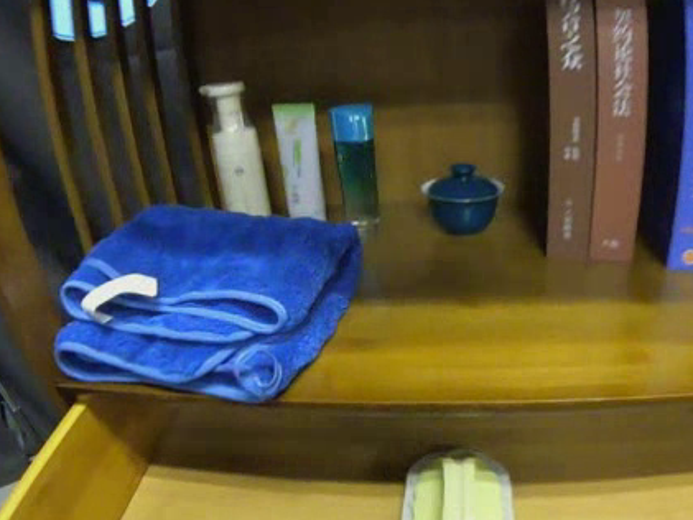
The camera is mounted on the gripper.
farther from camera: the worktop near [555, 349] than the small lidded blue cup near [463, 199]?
No.
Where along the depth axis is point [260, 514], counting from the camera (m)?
0.340 m.
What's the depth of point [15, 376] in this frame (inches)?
45.5 in.
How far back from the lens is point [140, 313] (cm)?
31.7 cm.
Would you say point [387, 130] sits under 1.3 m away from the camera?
Yes.
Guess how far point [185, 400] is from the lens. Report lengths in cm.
30.5 cm.
